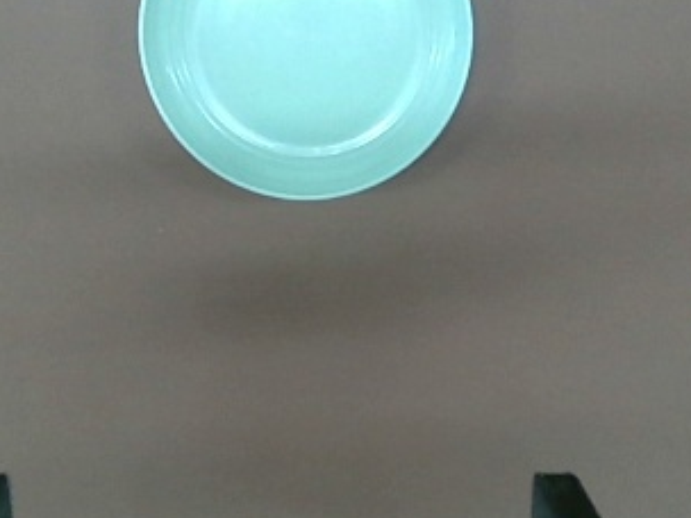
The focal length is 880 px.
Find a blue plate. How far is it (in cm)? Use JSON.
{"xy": [305, 1], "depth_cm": 53.4}
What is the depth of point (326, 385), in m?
0.595
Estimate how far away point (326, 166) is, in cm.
54.8
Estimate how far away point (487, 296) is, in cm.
58.0
